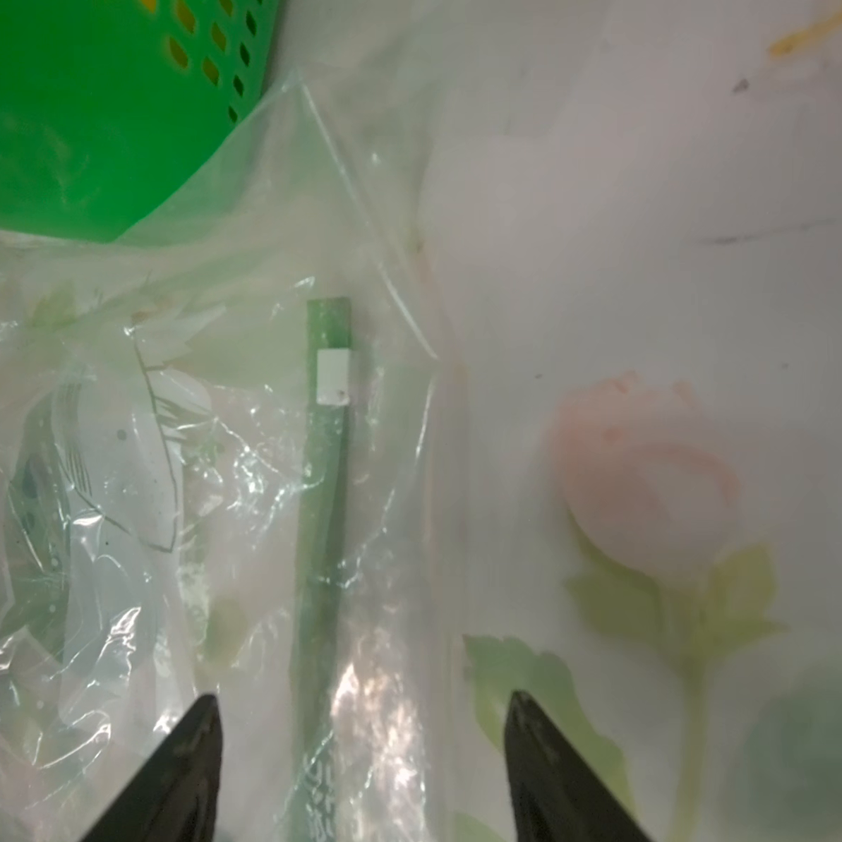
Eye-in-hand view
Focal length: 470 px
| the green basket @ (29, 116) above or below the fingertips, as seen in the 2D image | above |
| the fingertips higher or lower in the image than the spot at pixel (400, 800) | higher |
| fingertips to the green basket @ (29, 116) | 5.2 inches |
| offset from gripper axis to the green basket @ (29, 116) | 2.7 inches to the left, then 4.0 inches up |
